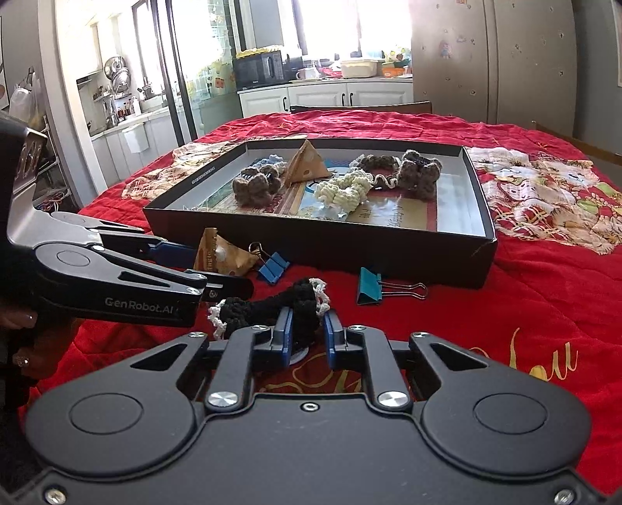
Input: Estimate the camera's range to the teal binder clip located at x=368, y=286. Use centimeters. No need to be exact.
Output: 19 cm or so.
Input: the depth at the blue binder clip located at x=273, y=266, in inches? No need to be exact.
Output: It's roughly 9 in from the lens.
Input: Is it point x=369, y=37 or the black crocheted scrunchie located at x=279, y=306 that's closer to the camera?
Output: The closer one is the black crocheted scrunchie located at x=279, y=306.
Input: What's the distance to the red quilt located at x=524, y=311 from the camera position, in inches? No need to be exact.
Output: Approximately 6 in.
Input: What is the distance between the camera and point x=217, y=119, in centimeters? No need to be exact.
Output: It's 205 cm away.
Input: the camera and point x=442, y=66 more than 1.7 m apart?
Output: No.
